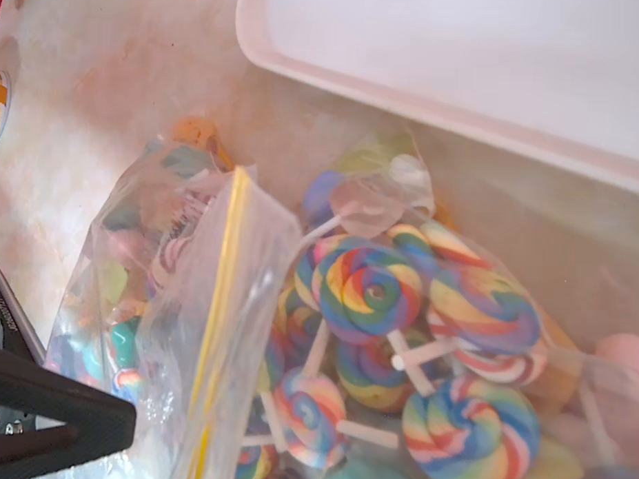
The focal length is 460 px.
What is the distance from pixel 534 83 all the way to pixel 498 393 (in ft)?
0.312

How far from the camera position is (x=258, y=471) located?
14.1 cm

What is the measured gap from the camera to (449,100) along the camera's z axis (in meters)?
0.181

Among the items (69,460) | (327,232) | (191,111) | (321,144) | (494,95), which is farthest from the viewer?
(191,111)

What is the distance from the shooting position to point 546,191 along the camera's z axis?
161 millimetres

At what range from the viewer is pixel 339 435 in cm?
12.7

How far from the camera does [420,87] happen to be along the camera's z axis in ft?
0.616

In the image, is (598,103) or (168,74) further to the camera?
(168,74)

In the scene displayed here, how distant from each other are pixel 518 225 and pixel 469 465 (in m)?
0.076

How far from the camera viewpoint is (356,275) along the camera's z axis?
0.134 meters

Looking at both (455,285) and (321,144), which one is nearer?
(455,285)

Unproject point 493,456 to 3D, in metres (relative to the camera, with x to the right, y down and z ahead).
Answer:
(0.039, 0.047, 0.114)

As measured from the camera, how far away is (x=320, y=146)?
20.7 centimetres

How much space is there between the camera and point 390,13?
0.658 feet

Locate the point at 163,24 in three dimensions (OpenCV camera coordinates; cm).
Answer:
(-9.7, -12.3, 28.4)

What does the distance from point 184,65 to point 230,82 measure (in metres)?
0.042

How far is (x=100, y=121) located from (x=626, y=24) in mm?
277

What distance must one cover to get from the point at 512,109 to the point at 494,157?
0.046 ft

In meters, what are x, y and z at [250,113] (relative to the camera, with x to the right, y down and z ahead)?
(-0.036, -0.057, 0.232)

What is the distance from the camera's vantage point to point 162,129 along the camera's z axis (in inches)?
10.51

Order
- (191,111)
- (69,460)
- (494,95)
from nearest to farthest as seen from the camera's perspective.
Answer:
(69,460)
(494,95)
(191,111)

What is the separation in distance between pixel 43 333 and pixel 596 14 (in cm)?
33.4

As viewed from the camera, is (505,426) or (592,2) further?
(592,2)
